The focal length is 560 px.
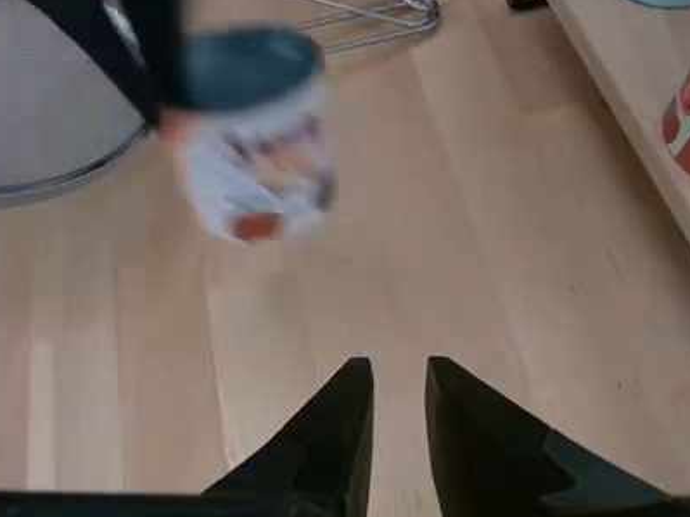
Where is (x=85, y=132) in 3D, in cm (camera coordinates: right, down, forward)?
(-13.7, -6.6, 29.6)

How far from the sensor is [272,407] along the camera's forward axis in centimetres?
25.3

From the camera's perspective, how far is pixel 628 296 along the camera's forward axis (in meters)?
0.259

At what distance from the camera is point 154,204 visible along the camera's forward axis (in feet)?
1.020

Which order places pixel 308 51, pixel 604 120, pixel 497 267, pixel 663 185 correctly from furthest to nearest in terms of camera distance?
1. pixel 604 120
2. pixel 497 267
3. pixel 663 185
4. pixel 308 51

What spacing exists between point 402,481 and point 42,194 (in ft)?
0.671

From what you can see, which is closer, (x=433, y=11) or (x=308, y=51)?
(x=308, y=51)

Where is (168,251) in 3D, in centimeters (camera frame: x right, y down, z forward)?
(-9.3, -0.3, 29.6)

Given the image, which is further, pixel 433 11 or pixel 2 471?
pixel 433 11

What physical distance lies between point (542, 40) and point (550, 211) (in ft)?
0.386

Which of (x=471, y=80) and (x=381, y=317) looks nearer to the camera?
(x=381, y=317)

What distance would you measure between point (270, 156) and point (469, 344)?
0.417ft

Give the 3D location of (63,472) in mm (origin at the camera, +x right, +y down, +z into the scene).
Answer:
(-128, 98, 249)

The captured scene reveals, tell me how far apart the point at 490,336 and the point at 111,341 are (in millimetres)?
184

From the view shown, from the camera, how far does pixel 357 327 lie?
26.7 centimetres

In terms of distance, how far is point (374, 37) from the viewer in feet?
1.139

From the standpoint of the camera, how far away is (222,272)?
0.287m

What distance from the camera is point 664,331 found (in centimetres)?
25.0

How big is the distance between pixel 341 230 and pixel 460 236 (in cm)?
6.1

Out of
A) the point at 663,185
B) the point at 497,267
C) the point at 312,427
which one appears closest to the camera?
the point at 312,427

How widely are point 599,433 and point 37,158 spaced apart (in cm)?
28.9

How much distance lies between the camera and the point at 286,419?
0.250 metres

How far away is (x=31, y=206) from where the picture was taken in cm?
31.9
